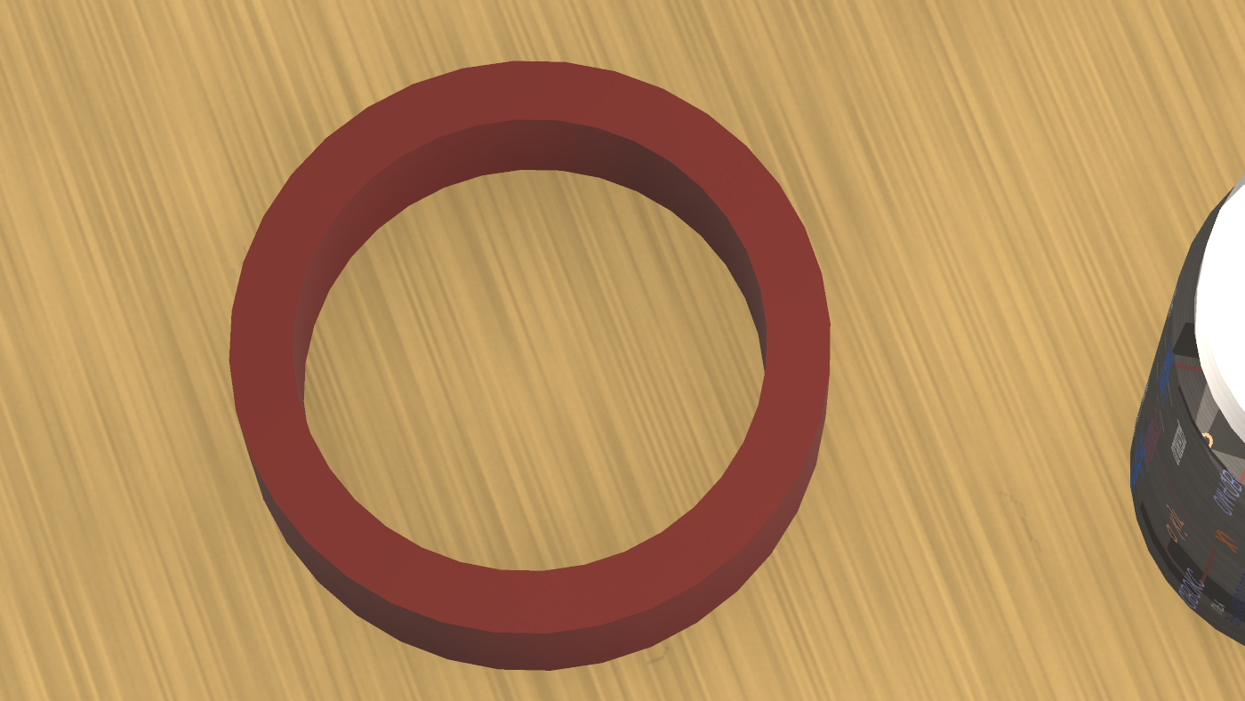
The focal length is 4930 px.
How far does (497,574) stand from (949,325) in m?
0.09

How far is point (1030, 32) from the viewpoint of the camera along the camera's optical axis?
0.83 m

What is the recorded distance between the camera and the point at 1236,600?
772mm

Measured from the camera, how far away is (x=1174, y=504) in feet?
2.51

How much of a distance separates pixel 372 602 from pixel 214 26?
11.0 cm

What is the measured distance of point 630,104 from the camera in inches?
31.56

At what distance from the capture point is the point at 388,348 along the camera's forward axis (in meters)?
0.81

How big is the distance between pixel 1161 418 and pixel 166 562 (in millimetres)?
167

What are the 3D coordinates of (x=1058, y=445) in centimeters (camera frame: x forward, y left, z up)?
(80.8, -7.1, -1.6)

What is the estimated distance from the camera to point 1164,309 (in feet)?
2.67

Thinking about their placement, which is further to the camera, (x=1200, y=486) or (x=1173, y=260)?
(x=1173, y=260)

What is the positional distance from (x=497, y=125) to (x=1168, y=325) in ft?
0.41

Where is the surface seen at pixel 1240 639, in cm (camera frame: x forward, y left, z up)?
(78.9, -9.9, -4.6)

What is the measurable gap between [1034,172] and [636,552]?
10.1 cm

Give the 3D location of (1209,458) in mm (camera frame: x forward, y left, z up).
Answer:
(729, -87, -16)

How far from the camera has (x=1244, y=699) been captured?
79.5cm

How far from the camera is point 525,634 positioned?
2.545ft

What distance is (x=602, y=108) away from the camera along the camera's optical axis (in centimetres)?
80.1

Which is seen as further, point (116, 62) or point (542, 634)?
point (116, 62)

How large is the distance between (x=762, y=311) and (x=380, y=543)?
0.238 ft
